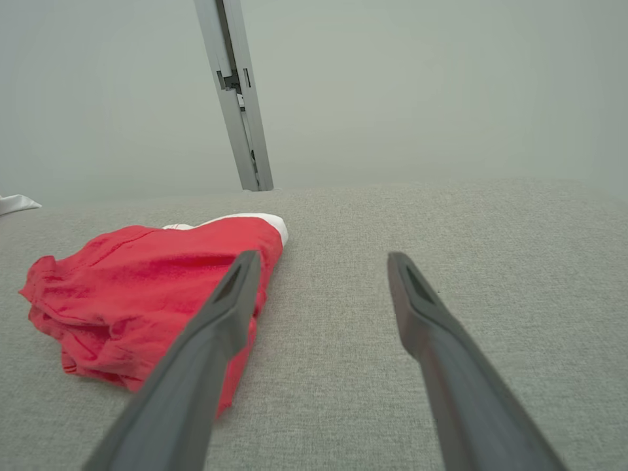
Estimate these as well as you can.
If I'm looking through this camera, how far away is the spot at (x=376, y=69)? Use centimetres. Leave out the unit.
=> 62.7
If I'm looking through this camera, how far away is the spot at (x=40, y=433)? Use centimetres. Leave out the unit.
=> 18.8
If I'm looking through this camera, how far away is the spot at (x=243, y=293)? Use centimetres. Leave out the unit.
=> 9.0
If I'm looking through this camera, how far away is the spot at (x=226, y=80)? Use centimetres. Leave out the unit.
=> 66.1
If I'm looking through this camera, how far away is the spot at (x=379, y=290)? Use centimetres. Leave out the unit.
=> 25.8
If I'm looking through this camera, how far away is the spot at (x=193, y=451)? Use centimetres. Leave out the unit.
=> 5.9
